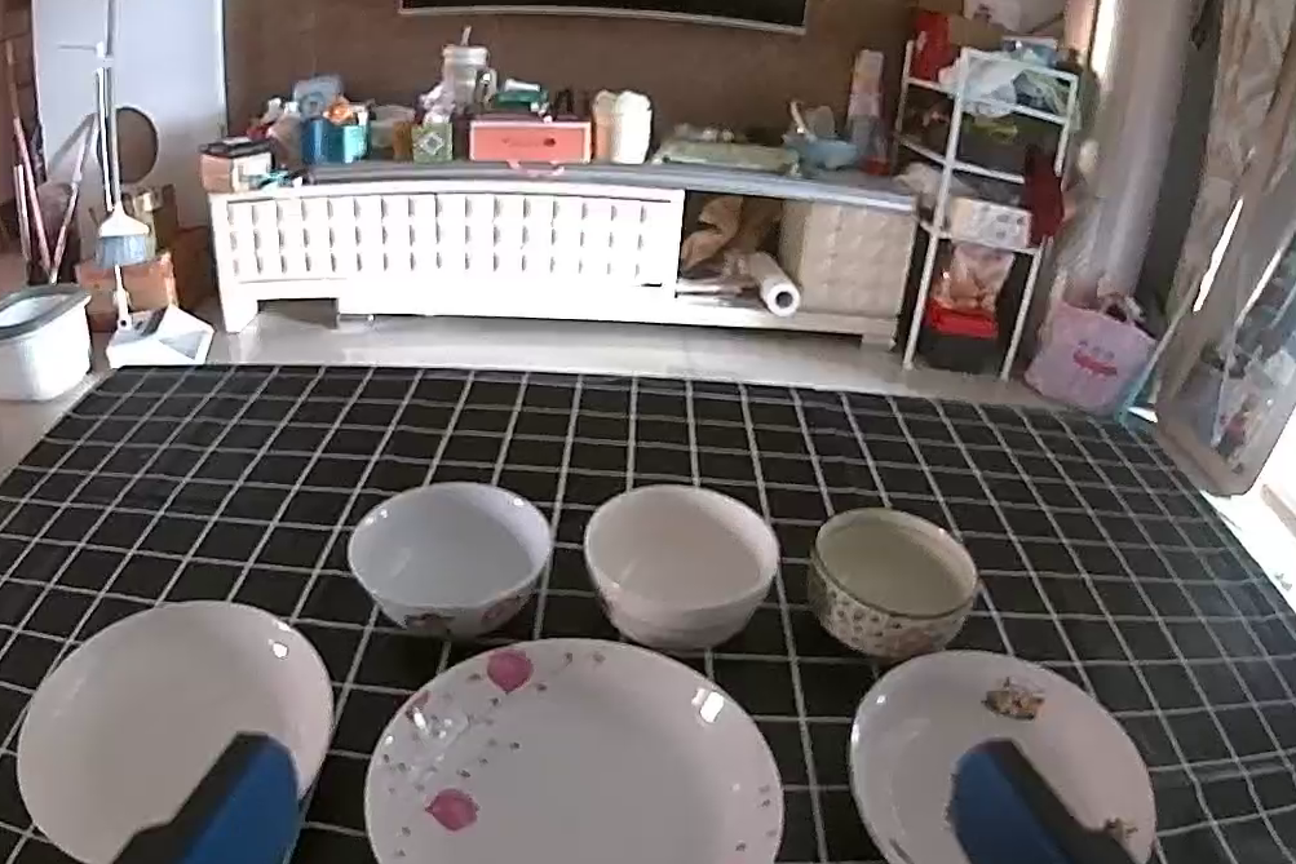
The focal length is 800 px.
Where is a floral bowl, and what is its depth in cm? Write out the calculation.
Pixel: (449, 559)
Edges: (350, 538), (542, 576)
Apparent span = sqrt((542 - 350)^2 + (576 - 538)^2) = 196 px
Real span: about 9.7 cm
Depth = focal length * real span / apparent span = 800 * 9.7 / 196 = 39.6 cm
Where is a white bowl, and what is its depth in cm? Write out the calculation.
Pixel: (681, 566)
Edges: (587, 568), (778, 568)
Apparent span = 778 - 587 = 191 px
Real span: about 9.2 cm
Depth = focal length * real span / apparent span = 800 * 9.2 / 191 = 38.5 cm
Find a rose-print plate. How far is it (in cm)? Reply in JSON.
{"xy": [575, 809], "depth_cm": 30.4}
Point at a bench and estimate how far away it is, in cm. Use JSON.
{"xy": [879, 466], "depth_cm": 54.1}
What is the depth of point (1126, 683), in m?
0.373
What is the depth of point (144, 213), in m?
1.389
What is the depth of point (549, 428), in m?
0.551
